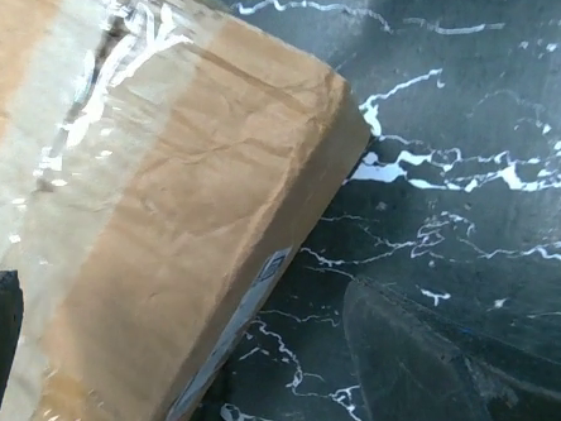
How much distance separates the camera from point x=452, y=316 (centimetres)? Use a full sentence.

In camera coordinates, point x=452, y=316 has a depth of 34.8 cm.

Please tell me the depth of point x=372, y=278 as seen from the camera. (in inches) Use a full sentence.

Seen from the camera, point x=372, y=278 lies at a depth of 14.1 in.

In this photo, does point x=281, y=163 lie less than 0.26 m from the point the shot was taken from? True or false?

True

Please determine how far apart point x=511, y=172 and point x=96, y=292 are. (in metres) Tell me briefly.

Straight-line distance, point x=511, y=172 to point x=96, y=292: 0.260 m.

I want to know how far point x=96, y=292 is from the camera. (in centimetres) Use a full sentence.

In this image, the depth of point x=96, y=292 is roughly 16.0 cm.

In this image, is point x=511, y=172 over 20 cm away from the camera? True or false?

True

